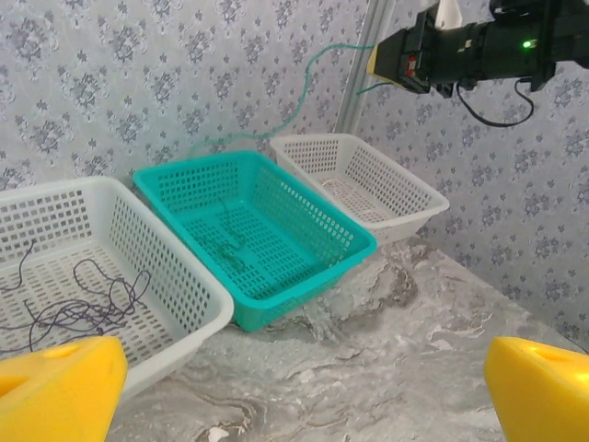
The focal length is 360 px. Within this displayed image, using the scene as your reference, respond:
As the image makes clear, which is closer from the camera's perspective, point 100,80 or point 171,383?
point 171,383

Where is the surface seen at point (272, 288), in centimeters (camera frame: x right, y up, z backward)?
(-4.2, -10.8, -58.5)

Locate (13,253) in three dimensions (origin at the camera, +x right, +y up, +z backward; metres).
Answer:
(-0.404, -0.045, -0.505)

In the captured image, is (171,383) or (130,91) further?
(130,91)

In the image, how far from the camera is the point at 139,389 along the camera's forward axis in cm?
40.3

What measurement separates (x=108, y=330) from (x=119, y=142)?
306 mm

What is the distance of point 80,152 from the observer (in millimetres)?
558

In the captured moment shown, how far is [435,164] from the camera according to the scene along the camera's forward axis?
81.3cm

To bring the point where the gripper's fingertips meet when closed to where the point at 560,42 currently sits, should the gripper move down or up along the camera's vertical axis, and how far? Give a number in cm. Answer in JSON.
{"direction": "up", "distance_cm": 18.6}

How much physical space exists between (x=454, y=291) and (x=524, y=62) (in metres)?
0.456

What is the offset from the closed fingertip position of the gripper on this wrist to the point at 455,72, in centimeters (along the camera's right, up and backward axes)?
(16.5, 19.4, -28.8)

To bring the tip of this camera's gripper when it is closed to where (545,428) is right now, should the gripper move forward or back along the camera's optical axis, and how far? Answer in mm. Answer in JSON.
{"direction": "back", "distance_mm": 20}

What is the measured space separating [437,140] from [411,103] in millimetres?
104

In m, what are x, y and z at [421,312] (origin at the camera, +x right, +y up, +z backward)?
(0.210, -0.156, -0.616)

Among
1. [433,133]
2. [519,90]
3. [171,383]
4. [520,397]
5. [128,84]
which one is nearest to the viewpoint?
[520,397]

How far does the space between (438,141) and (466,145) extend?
0.205 feet

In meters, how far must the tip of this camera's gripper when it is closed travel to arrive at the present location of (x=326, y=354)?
0.445

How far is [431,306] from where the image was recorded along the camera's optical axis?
0.633m

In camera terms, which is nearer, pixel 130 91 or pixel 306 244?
pixel 130 91

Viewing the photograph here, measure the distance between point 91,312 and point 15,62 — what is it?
332mm

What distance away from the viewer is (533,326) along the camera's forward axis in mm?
644

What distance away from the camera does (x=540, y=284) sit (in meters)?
0.713

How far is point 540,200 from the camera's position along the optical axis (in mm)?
677

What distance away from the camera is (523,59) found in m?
0.329

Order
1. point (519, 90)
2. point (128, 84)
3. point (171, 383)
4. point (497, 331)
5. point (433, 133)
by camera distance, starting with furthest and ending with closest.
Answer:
point (433, 133)
point (519, 90)
point (497, 331)
point (128, 84)
point (171, 383)

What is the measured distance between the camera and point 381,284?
0.655 m

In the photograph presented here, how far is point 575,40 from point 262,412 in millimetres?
481
